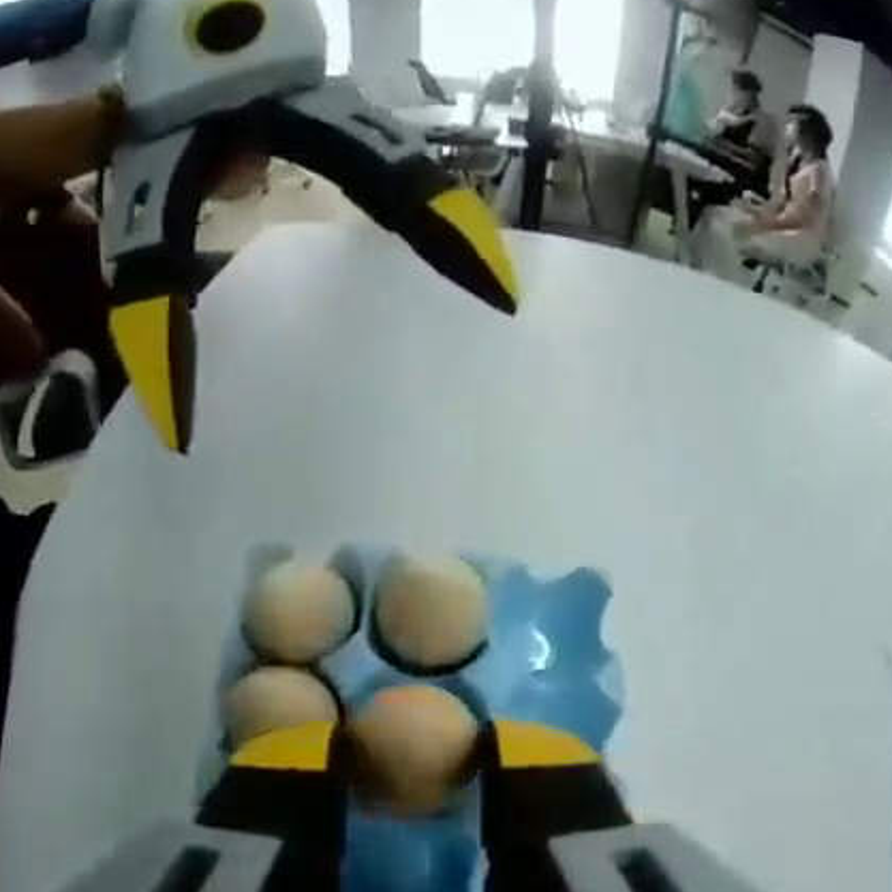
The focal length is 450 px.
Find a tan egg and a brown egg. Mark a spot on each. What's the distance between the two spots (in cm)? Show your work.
Tan egg: pixel (302, 606), depth ~ 14.5 cm
Brown egg: pixel (416, 732), depth ~ 10.2 cm
Offset across the image ~ 4.4 cm
Depth offset = 14.5 - 10.2 = 4.3 cm
Straight-line distance = sqrt(offset across the image**2 + depth offset**2) = sqrt(4.4**2 + 4.3**2) = 6.2 cm
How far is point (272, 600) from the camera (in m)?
0.14
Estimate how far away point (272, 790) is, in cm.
6.9
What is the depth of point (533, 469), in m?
0.23
